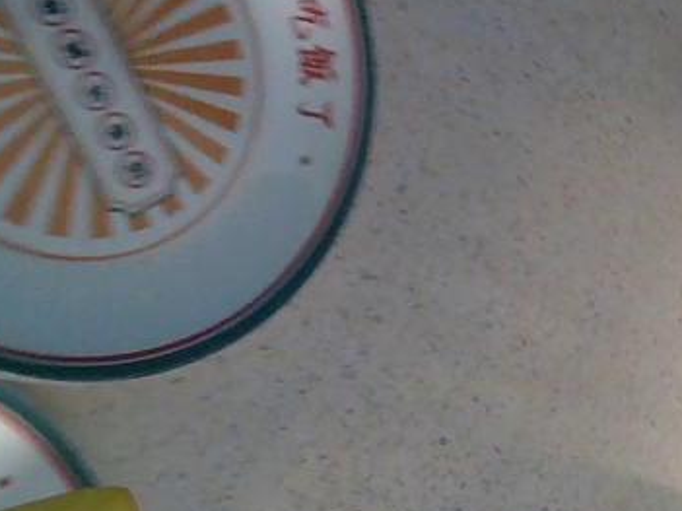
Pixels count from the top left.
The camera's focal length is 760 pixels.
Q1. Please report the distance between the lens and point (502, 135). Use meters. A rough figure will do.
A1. 0.34 meters

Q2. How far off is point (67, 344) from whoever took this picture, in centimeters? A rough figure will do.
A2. 23 centimeters

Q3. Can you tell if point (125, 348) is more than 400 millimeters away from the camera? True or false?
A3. false

